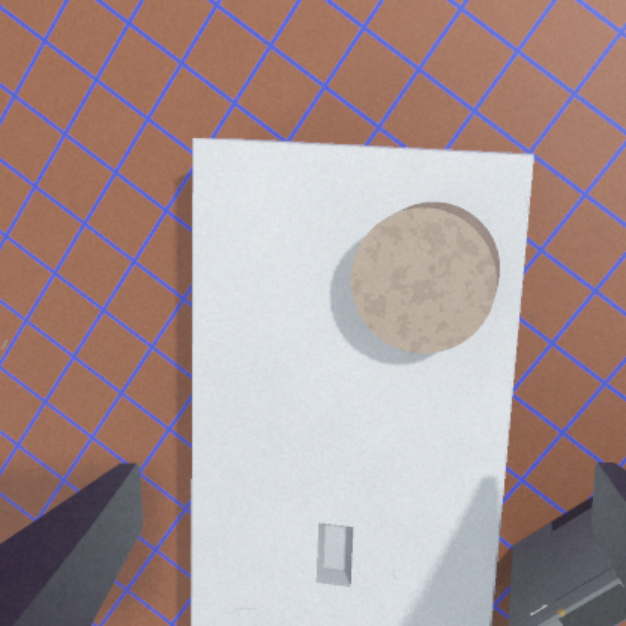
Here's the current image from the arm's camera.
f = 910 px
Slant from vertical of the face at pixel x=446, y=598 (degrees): 90 deg
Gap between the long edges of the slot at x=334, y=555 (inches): 0.4 in
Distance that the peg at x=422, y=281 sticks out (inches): 0.8 in
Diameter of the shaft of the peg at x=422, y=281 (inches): 1.3 in
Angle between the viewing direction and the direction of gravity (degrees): 17 deg
